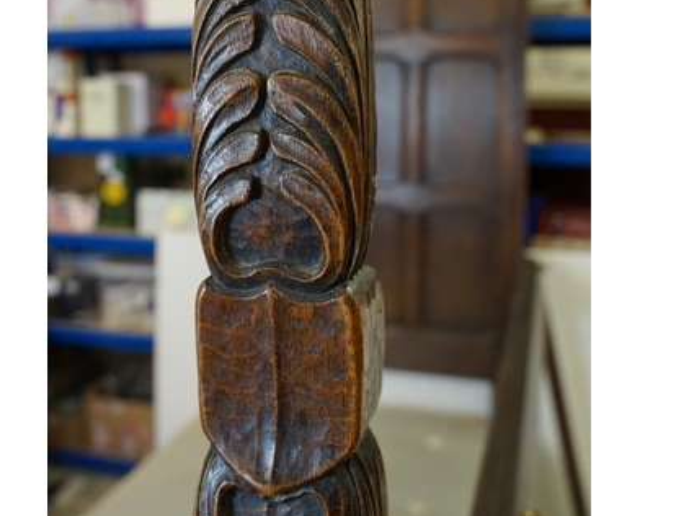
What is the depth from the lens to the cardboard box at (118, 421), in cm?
343.0
